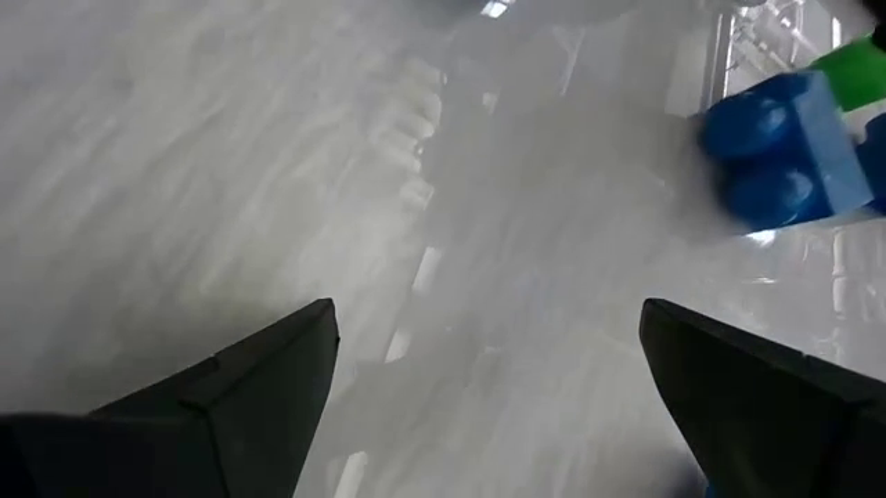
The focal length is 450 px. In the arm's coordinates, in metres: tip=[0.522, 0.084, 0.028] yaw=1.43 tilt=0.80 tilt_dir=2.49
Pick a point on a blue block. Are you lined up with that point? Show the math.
Blue block: pixel (782, 152)
Where the gripper would land if lowered vertically: (445, 334)
Error right in the image ≈ 0.144 m
Error up in the image ≈ 0.081 m
Image right, in the arm's axes = (cos(yaw), sin(yaw)) = (cos(1.43), sin(1.43)) = (0.140, 0.990)
Image up, in the arm's axes = (-sin(yaw), cos(yaw)) = (-0.990, 0.140)
Move = error right * image right + error up * image up = 0.144 * (0.140, 0.990) + 0.081 * (-0.990, 0.140) = (-0.060, 0.154) m
Goal = tip + move = (0.522, 0.084) + (-0.060, 0.154) = (0.462, 0.238) m
Length of the move = sqrt((-0.060)^2 + 0.154^2) = 0.165 m
Lined up (within 0.02 m)? 0.165 >= 0.02, so no
